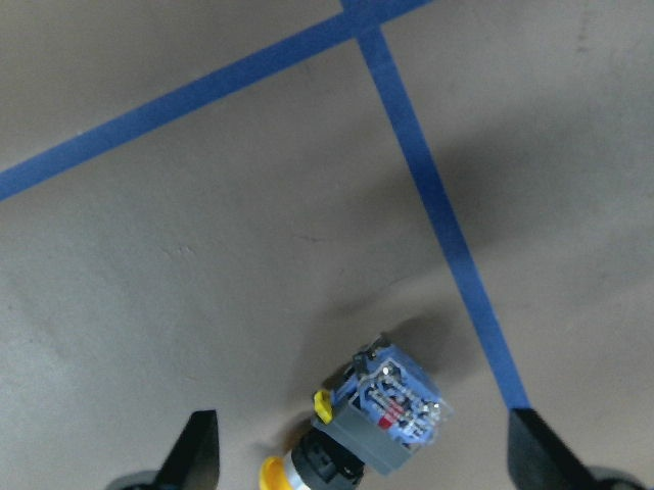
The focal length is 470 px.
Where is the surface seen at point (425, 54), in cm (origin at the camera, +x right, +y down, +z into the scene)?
(3.6, -7.2, 17.9)

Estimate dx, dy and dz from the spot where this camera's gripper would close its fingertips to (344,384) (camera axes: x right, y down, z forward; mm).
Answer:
(-6, -3, 27)

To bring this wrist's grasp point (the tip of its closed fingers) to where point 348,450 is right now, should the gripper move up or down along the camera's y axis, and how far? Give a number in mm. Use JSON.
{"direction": "down", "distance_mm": 20}

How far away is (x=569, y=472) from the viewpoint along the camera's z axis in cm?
11.1

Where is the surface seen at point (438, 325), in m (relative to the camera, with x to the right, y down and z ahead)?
(0.045, 0.034, 0.197)

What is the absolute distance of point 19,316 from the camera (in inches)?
7.80

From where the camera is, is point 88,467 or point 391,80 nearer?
point 391,80

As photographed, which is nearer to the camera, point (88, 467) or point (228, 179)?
point (228, 179)

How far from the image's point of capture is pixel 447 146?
0.184 meters

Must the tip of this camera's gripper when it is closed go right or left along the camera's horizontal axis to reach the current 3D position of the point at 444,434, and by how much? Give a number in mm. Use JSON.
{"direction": "right", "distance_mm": 37}

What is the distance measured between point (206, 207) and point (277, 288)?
43 millimetres

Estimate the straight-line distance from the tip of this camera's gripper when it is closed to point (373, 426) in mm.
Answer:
17

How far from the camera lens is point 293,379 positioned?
0.663 ft

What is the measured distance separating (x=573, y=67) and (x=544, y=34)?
17 mm

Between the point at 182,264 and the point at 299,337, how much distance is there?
0.187 ft

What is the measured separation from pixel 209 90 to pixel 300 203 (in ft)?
0.182

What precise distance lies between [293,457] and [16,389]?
0.125 m

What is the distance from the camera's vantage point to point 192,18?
0.177 m

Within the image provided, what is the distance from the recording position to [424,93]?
181mm

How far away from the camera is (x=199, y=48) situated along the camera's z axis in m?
0.179

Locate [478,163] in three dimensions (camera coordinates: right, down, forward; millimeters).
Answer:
(58, -32, 185)

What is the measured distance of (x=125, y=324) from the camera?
198 millimetres

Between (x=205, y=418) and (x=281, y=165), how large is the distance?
0.096 m

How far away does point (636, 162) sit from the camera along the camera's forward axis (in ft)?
0.606
